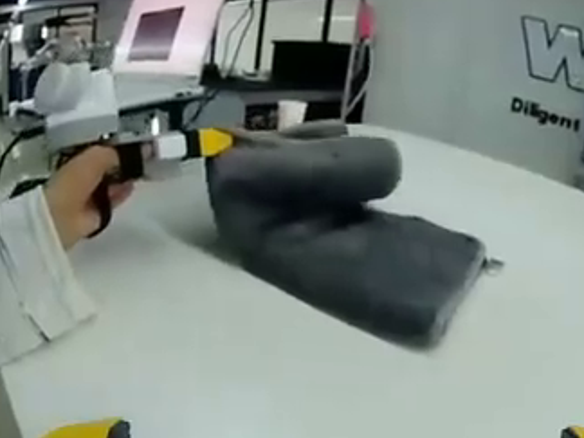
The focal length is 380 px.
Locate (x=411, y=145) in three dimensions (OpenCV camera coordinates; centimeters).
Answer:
(34.3, -21.9, 105.6)

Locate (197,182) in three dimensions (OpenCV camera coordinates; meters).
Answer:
(-0.150, -0.058, 0.593)

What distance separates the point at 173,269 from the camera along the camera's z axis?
356mm

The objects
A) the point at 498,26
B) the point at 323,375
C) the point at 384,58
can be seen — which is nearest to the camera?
the point at 323,375

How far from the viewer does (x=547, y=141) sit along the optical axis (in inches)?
83.11

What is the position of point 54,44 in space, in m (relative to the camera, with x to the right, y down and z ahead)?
(-2.848, -2.125, 3.561)

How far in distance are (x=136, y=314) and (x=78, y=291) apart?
0.05 m

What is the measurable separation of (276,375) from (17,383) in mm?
191

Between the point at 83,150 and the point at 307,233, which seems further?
the point at 307,233

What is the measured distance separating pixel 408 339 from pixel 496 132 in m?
2.57

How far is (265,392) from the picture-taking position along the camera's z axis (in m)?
0.23

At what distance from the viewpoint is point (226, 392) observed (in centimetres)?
22.2

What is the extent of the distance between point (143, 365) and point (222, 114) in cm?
220.9

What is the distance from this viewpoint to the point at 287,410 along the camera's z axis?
212 mm

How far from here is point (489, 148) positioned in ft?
7.95

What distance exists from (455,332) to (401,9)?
120.25 inches

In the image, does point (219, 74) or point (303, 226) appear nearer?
point (303, 226)

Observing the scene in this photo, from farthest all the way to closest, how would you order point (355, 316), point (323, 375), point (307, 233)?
1. point (307, 233)
2. point (355, 316)
3. point (323, 375)

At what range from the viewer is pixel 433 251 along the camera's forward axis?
1.178 ft

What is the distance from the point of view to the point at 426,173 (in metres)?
0.76

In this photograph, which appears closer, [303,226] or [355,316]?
[355,316]

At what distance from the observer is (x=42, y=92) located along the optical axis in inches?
10.27

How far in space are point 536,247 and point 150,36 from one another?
81.8 centimetres
